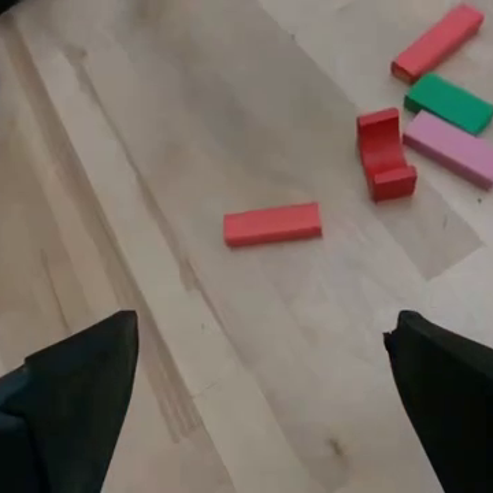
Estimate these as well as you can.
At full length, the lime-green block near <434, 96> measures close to 6.1 cm.
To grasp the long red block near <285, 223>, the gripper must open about 2.7 cm.
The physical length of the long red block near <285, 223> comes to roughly 7.6 cm.
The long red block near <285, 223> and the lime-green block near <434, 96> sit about 15.2 cm from each other.
